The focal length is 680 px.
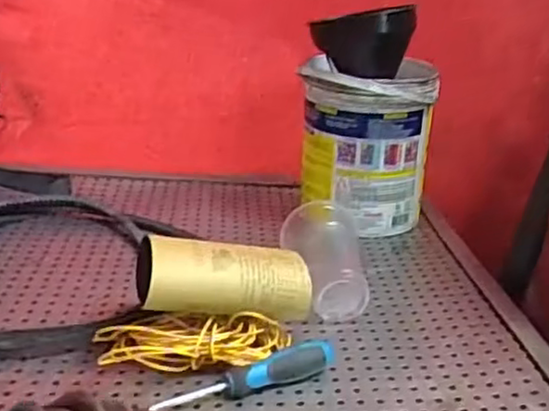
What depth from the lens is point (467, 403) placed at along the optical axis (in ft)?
1.815

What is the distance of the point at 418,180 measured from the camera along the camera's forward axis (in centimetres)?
87.0

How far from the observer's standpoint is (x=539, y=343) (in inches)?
24.41

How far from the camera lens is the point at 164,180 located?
39.72 inches

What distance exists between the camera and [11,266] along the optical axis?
74.3 centimetres

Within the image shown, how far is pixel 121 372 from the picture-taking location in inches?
22.80

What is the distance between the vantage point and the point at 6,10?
996mm

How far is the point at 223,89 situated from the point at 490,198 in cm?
46.9

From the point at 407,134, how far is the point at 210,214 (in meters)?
0.279

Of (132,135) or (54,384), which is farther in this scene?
(132,135)

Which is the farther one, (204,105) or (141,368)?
(204,105)

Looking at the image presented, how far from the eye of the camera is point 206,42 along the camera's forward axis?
1.011m

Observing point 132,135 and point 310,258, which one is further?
point 132,135

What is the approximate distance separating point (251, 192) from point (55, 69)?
13.63 inches

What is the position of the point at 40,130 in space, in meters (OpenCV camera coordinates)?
(-0.354, -0.114, 1.045)

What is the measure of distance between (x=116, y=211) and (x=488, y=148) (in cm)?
60.7

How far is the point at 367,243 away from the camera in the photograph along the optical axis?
861mm

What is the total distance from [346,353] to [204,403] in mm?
144

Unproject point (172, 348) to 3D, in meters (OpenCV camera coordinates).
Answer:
(-0.085, 0.119, 0.567)

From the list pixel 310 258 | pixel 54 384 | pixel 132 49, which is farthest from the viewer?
pixel 132 49

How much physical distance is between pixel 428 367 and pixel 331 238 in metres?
0.165

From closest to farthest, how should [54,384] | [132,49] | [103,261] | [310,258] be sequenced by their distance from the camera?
[54,384], [310,258], [103,261], [132,49]

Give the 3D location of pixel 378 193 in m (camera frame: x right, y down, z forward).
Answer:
(0.130, -0.016, 0.839)
